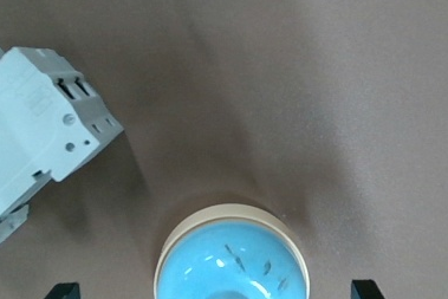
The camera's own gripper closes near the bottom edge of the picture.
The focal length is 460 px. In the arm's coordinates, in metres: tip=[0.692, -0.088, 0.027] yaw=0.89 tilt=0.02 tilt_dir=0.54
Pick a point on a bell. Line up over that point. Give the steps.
Bell: pixel (233, 291)
Spot straight below the gripper: (216, 288)
Gap right in the picture: about 0.006 m
Gap up in the picture: about 0.001 m
Picture right, in the arm's axes = (cos(yaw), sin(yaw)) = (cos(0.89), sin(0.89)) = (0.629, 0.777)
Picture up, in the arm's axes = (-sin(yaw), cos(yaw)) = (-0.777, 0.629)
Move = gap right * picture right + gap up * picture up = 0.006 * (0.629, 0.777) + 0.001 * (-0.777, 0.629) = (0.003, 0.005) m
Goal = tip + move = (0.692, -0.088) + (0.003, 0.005) = (0.695, -0.083) m
Length of the move = sqrt(0.003^2 + 0.005^2) = 0.006 m
Lined up to begin with (within 0.02 m)? 0.006 < 0.02, so yes
